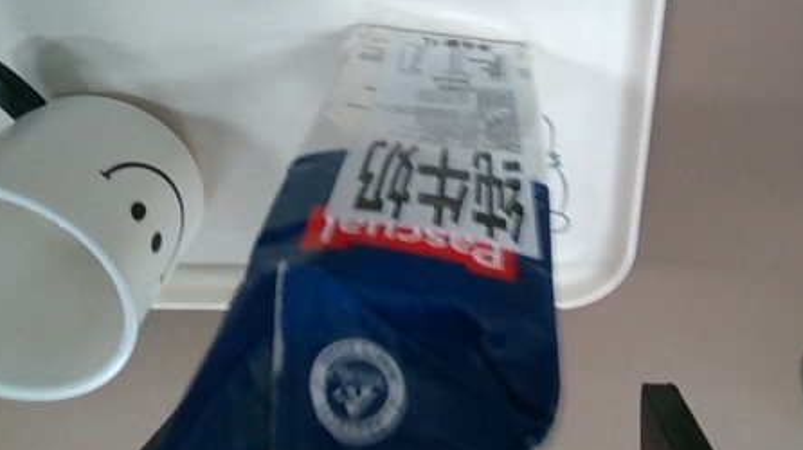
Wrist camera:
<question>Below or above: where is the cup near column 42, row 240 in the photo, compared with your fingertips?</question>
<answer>Above</answer>
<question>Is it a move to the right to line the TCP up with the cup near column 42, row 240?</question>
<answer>No</answer>
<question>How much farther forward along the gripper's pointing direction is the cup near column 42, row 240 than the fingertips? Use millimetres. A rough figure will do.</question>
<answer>~127 millimeters</answer>
